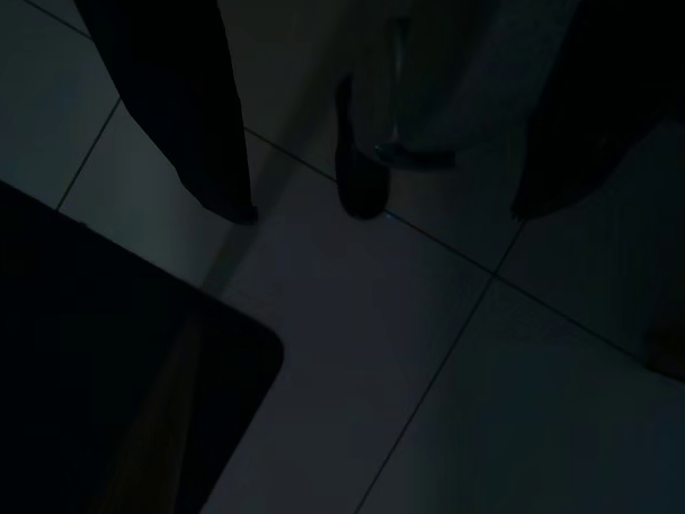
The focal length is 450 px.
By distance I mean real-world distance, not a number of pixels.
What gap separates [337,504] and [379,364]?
0.222m

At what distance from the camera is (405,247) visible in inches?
24.73

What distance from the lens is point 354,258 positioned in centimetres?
62.7

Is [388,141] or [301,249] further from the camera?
[301,249]

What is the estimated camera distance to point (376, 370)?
0.638m

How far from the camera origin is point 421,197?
24.60 inches

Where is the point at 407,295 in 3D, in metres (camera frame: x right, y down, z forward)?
(0.092, 0.055, 0.632)

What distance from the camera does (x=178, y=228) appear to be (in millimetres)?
621

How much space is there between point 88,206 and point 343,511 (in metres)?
0.571

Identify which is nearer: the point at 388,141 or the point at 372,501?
the point at 388,141

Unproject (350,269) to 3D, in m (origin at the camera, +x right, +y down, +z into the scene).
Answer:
(0.012, 0.019, 0.628)

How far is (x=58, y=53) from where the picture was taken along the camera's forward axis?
1.988ft

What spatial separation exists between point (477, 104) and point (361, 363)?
49.4 centimetres

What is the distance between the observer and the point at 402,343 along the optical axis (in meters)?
0.636

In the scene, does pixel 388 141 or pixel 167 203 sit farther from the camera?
pixel 167 203

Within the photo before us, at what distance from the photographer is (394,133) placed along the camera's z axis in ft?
0.921

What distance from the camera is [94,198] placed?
24.34 inches

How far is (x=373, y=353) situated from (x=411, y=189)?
0.778ft

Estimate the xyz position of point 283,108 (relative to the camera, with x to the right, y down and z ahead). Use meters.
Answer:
(-0.080, -0.201, 0.611)

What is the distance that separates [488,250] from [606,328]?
0.698 ft

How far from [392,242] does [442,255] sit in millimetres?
73
